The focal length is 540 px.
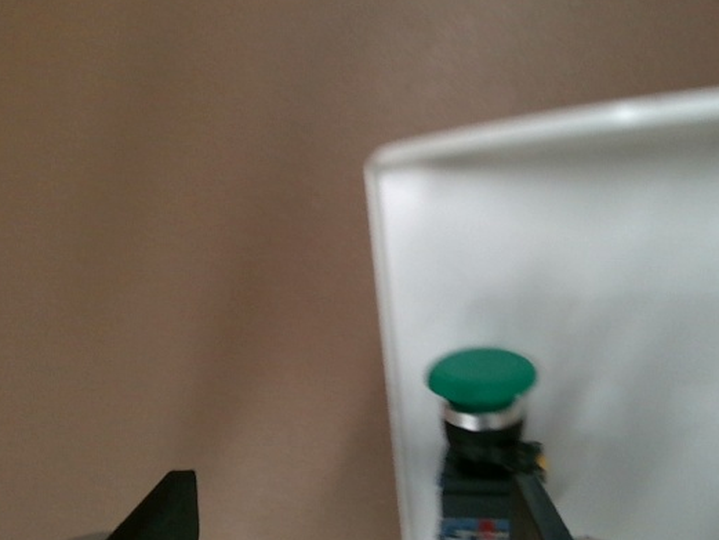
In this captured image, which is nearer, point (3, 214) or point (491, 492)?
point (491, 492)

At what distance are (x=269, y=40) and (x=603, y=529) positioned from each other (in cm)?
27.4

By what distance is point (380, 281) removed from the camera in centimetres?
28.7

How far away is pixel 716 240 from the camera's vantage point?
0.173 metres

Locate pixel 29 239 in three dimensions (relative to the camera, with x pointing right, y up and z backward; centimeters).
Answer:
(-20.2, 1.8, -33.9)

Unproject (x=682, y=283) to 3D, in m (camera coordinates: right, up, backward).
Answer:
(0.113, -0.005, -0.178)

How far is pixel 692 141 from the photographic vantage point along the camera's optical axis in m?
0.171

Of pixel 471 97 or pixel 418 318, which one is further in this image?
pixel 471 97

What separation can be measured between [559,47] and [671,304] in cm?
13.5

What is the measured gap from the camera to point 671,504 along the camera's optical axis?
18.9cm

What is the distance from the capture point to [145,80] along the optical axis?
303mm

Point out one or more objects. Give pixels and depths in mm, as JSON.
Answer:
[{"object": "drawer floor", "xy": [639, 235], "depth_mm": 180}, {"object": "button", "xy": [480, 437], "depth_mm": 174}]

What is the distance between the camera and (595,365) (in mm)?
191

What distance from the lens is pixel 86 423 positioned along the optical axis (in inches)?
13.87

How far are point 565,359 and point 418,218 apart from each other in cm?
7.6

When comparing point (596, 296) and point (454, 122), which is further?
point (454, 122)

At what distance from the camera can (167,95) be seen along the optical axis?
301 millimetres

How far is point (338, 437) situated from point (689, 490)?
0.600ft
